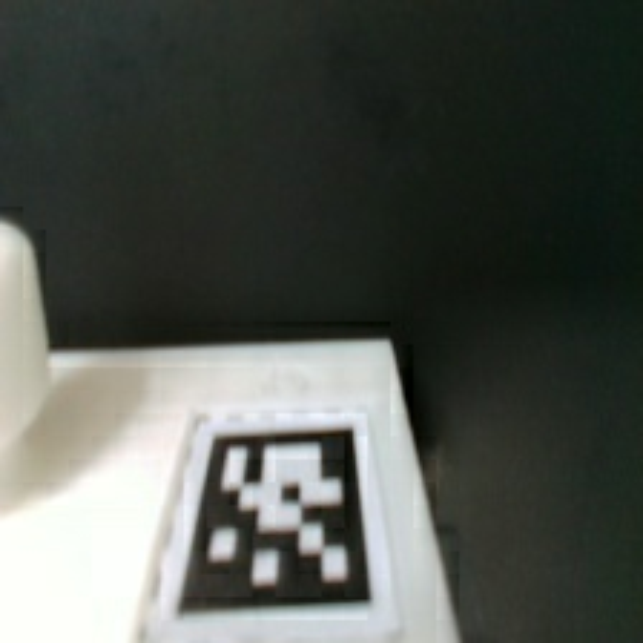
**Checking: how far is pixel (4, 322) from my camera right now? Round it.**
0.09 metres

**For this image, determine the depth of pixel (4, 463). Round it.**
0.10 metres

